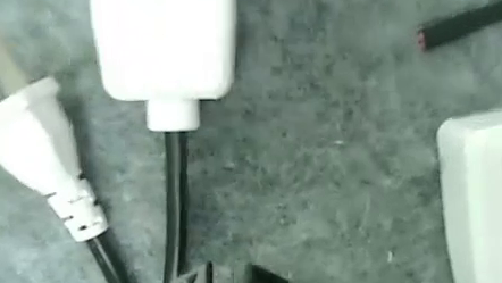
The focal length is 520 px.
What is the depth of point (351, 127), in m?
0.121
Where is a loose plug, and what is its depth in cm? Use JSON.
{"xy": [27, 130], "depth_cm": 10.9}
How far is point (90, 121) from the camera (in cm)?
12.1
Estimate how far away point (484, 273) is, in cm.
11.0
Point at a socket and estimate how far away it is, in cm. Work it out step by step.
Pixel: (160, 5)
Edge pixels: (92, 26), (235, 26)
Size in pixels = 235 − 92 = 143 px
True size ≈ 2.8 cm
Depth = focal length × true size ÷ size in pixels = 520 × 2.8 ÷ 143 = 10.2 cm
